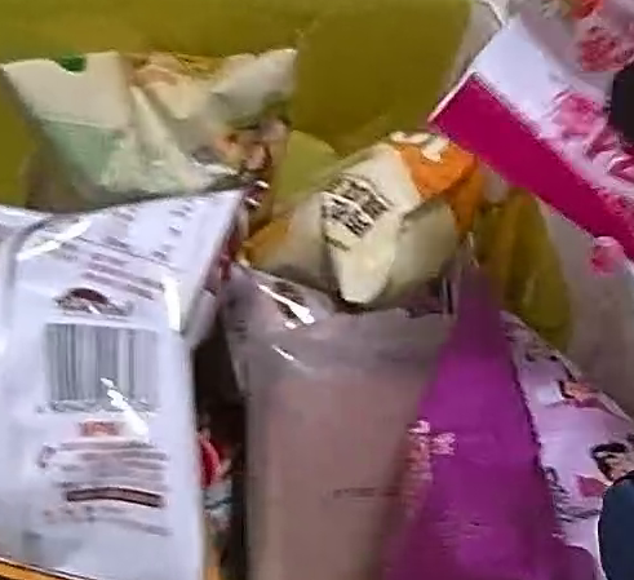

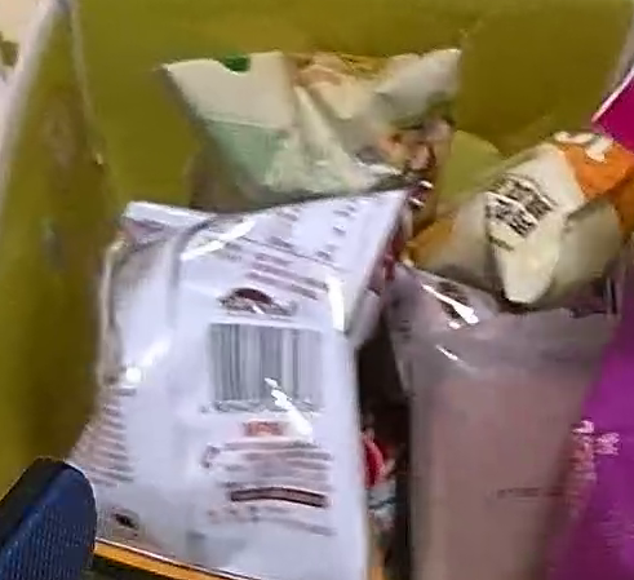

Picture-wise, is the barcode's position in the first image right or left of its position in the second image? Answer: left
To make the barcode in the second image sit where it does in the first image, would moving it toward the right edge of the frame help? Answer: no
